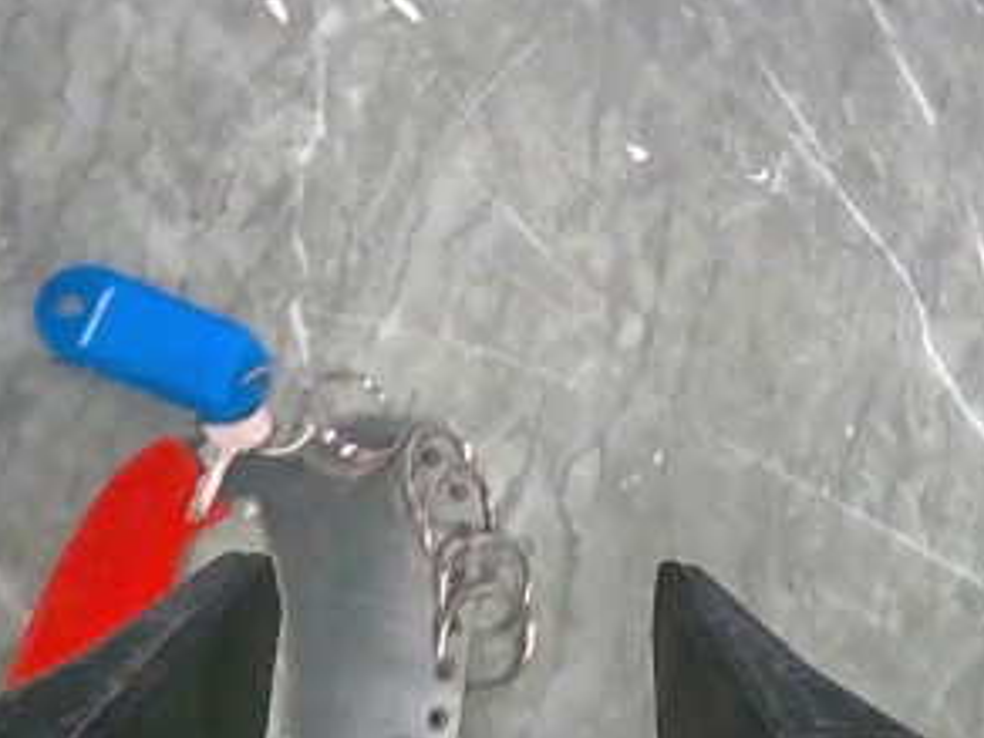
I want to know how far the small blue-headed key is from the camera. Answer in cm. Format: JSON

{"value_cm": 26.8}

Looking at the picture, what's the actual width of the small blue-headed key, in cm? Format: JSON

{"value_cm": 2.1}

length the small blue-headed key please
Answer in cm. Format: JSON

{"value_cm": 4.9}

